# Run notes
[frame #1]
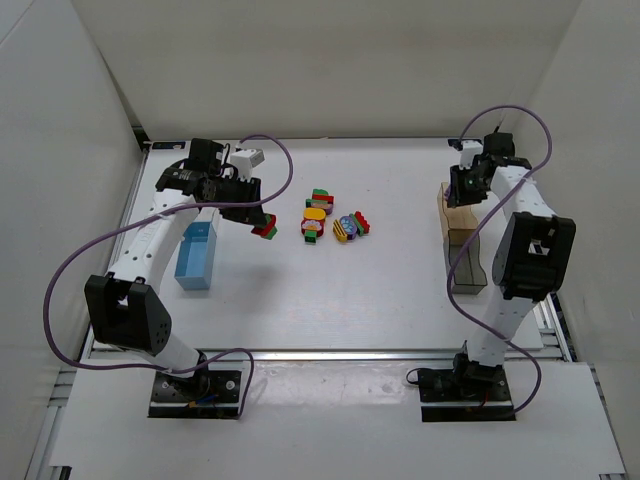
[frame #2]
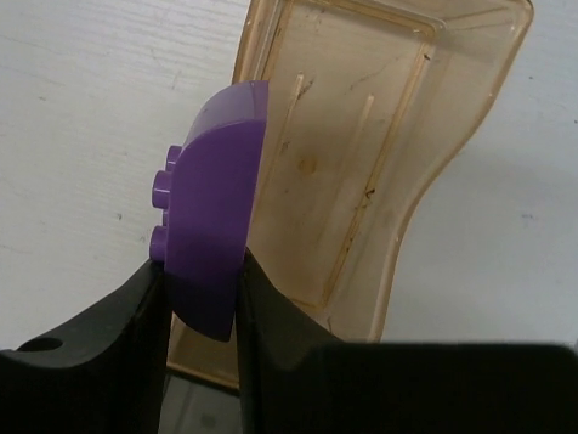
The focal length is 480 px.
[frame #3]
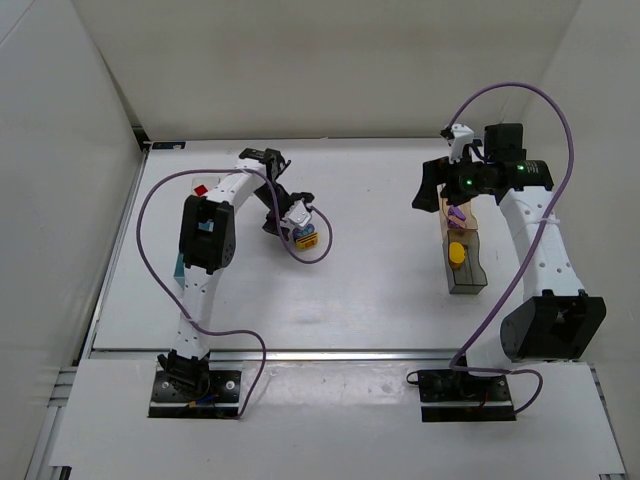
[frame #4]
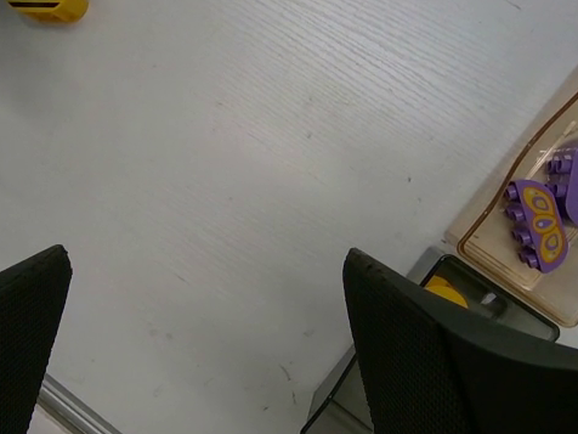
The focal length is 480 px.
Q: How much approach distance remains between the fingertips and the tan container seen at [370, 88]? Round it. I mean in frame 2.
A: 0.09 meters
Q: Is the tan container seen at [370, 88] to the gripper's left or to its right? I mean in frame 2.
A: Right
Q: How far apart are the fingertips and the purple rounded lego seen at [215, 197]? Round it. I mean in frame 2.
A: 0.04 meters
